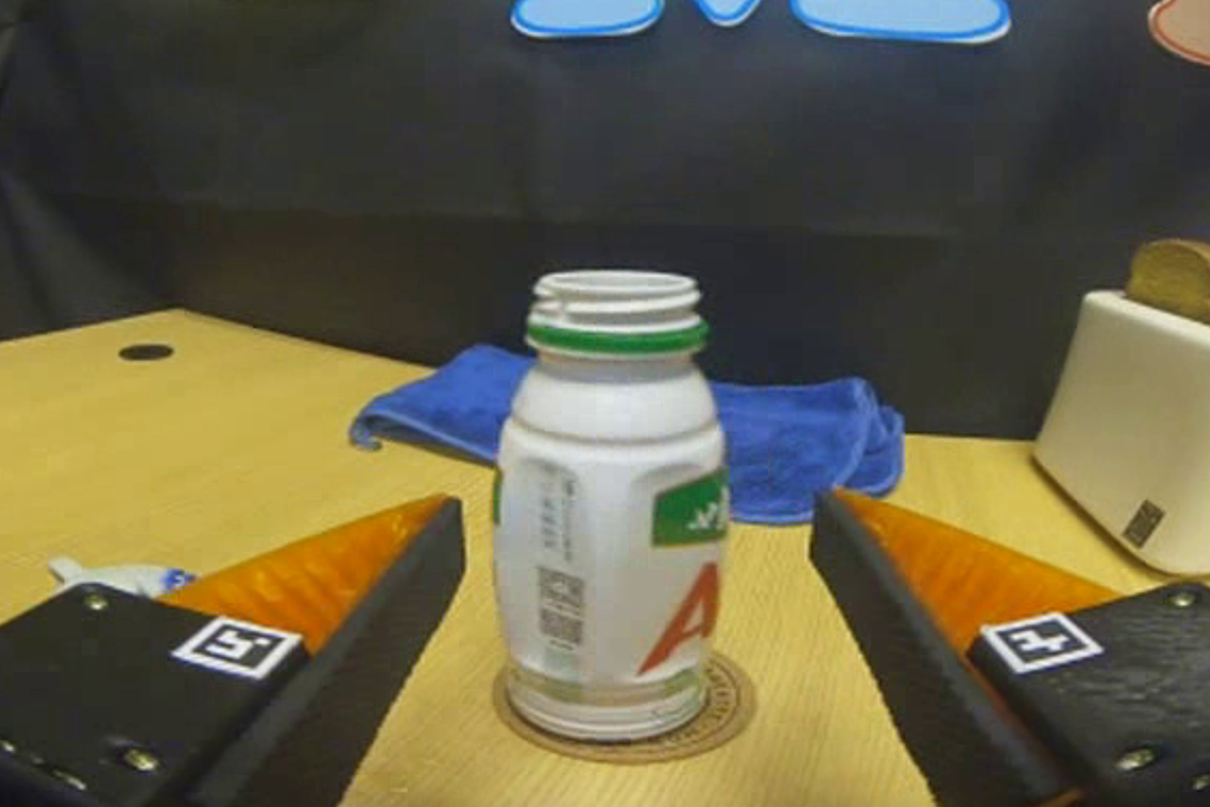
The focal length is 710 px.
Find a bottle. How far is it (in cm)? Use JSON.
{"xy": [610, 511], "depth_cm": 15.5}
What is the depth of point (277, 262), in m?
0.614
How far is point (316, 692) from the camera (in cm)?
6.9
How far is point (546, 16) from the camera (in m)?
0.489
